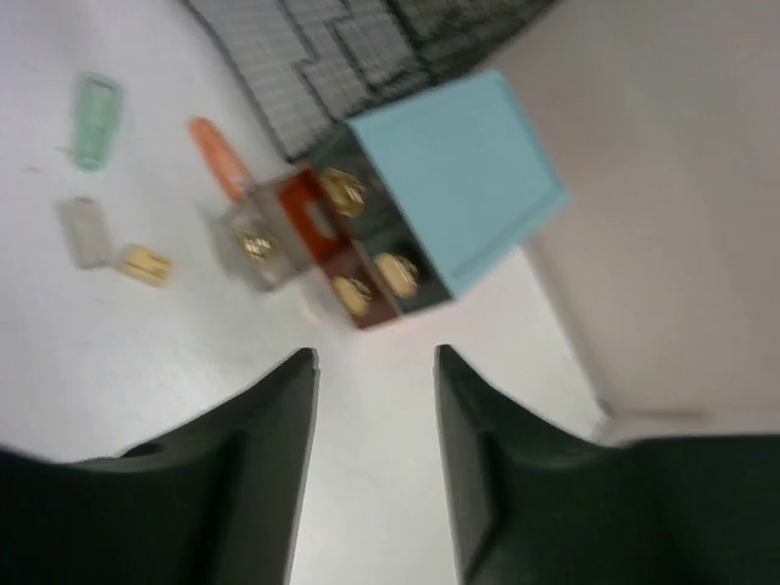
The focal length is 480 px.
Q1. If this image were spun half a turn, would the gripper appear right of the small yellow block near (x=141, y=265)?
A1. No

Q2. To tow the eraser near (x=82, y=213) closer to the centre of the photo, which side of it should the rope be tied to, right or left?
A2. Right

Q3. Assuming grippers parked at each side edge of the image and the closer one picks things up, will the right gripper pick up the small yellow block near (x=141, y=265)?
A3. No

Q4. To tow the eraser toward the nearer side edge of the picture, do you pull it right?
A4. No

